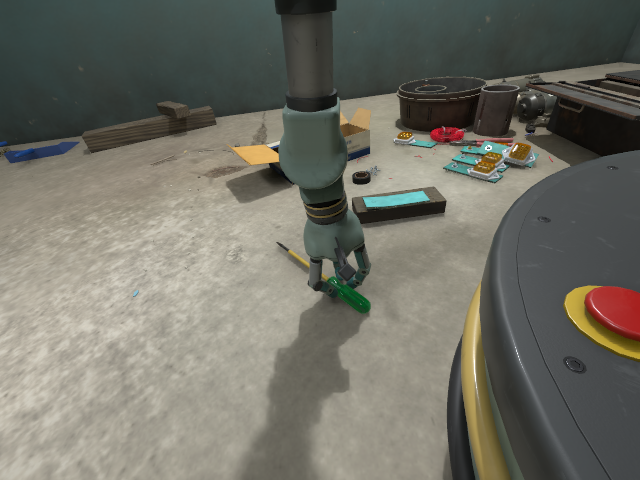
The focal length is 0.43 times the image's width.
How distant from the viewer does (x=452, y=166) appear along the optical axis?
85.3 centimetres

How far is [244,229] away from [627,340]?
2.222 ft

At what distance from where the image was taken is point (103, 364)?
45.5 cm

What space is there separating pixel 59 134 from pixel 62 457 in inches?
81.49

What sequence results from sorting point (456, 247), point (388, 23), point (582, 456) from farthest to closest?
point (388, 23), point (456, 247), point (582, 456)

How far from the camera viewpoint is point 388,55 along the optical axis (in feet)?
5.383

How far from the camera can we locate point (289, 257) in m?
0.616

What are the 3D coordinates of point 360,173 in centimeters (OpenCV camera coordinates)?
(12.1, -19.9, 87.2)

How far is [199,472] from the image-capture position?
1.076ft

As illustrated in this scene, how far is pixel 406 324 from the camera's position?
0.453 m

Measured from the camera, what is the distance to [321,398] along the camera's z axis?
14.88 inches

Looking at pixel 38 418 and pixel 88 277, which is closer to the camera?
pixel 38 418

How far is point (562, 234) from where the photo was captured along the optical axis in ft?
0.680

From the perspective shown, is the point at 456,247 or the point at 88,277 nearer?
the point at 456,247

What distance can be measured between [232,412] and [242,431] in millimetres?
29

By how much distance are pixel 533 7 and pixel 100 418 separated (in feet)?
7.811

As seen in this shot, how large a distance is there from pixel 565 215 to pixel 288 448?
0.363 meters

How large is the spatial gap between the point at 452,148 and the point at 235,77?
4.225 ft

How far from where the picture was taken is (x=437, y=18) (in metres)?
1.558

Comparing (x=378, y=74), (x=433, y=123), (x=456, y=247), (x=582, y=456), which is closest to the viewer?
(x=582, y=456)

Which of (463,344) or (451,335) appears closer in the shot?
(463,344)

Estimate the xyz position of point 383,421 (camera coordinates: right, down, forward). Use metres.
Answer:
(0.076, 0.217, 0.349)

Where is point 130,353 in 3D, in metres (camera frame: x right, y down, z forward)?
(-0.303, 0.182, 0.466)
